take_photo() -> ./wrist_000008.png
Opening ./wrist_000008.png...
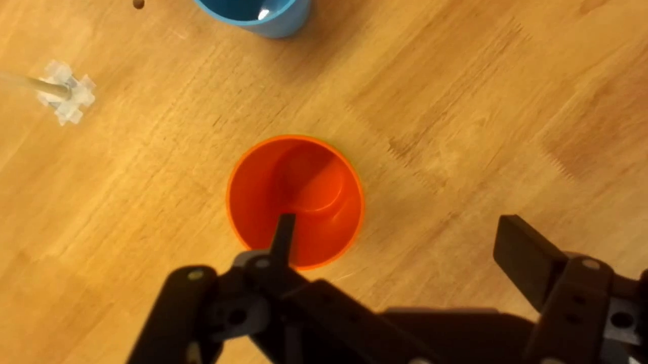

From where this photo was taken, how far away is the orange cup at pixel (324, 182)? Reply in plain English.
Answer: Relative to the camera, the orange cup at pixel (324, 182) sits at a depth of 29.6 cm.
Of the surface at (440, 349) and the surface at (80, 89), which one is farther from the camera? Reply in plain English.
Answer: In this photo, of the surface at (80, 89) and the surface at (440, 349), the more distant one is the surface at (80, 89).
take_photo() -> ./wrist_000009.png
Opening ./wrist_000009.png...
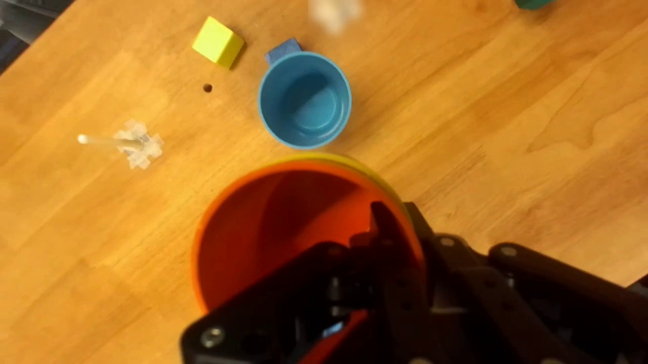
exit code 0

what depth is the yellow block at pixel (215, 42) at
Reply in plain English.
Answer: The distance from the camera to the yellow block at pixel (215, 42) is 35.3 cm.
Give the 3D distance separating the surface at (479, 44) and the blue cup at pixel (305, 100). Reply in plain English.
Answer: Measured in 3D, the distance from the surface at (479, 44) to the blue cup at pixel (305, 100) is 18.2 cm.
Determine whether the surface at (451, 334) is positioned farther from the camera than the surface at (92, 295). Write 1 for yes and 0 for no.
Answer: 0
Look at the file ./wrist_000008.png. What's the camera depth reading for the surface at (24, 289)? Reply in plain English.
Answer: The distance from the camera to the surface at (24, 289) comes out to 34.8 cm.
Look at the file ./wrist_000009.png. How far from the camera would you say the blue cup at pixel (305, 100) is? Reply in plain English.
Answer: The depth of the blue cup at pixel (305, 100) is 38.5 cm.
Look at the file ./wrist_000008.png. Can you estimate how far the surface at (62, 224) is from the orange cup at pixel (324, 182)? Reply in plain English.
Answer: Measured point to point, the orange cup at pixel (324, 182) and the surface at (62, 224) are 24.2 cm apart.
